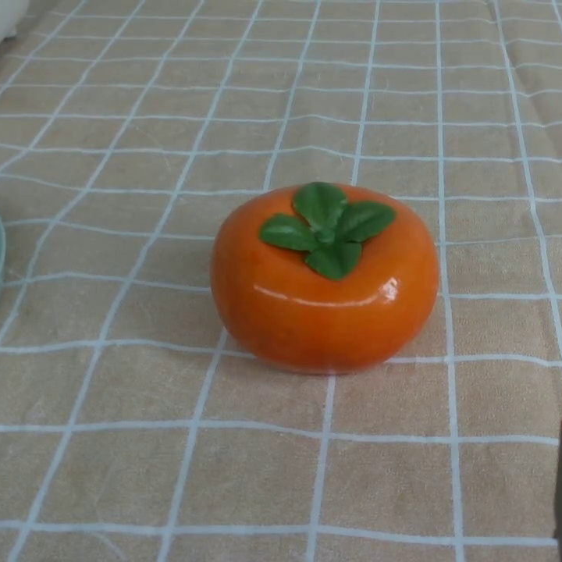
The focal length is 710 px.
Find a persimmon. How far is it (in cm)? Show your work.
Pixel: (324, 256)
Edges: (211, 277), (439, 277)
Apparent size = 439 - 211 = 228 px
Real size ≈ 8.7 cm
Depth = focal length * real size / apparent size = 710 * 8.7 / 228 = 27.1 cm
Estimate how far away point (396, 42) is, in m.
0.53
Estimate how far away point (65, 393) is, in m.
0.28
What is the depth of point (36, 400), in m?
0.28
